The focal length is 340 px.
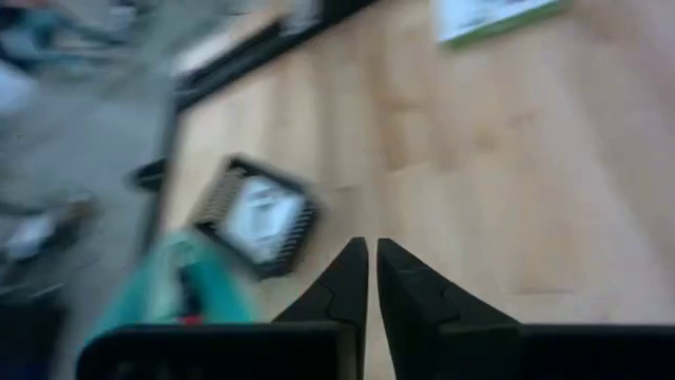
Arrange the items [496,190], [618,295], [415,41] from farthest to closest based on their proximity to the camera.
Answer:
[415,41]
[496,190]
[618,295]

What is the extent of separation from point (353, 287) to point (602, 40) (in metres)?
0.338

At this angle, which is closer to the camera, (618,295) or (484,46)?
(618,295)

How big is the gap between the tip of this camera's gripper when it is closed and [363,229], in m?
0.218

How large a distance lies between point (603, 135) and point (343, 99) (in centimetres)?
25.3

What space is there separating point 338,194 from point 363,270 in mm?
275

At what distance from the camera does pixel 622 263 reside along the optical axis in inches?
8.81

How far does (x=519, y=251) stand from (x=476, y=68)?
182 millimetres

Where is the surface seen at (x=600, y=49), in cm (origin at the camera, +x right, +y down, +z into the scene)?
(21.7, -12.0, 28.2)

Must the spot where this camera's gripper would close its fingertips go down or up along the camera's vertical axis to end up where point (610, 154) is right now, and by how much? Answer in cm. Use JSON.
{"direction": "up", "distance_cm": 4.8}

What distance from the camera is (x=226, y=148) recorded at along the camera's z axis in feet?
1.558

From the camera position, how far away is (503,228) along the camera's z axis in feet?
0.876

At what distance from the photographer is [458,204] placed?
0.955ft

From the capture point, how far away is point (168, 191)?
505mm

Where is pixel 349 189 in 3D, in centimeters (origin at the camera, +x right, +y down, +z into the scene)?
(1.0, -0.4, 35.1)

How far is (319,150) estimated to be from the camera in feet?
1.284

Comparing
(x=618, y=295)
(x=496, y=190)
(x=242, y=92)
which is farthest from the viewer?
(x=242, y=92)

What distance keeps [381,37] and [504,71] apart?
0.518 feet

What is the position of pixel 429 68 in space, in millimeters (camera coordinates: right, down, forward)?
(94, -132, 358)

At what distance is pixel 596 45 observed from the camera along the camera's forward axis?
0.285m

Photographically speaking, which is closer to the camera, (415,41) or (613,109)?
(613,109)

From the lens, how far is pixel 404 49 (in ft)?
1.263

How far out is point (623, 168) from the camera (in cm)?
24.3

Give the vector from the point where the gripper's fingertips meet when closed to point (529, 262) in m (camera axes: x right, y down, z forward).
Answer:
(0.130, 0.032, 0.140)

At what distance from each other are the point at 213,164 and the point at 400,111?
271 millimetres

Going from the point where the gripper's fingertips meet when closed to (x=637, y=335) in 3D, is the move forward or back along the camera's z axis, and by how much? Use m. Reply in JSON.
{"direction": "back", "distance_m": 0.075}

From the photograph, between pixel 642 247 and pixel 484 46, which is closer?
pixel 642 247
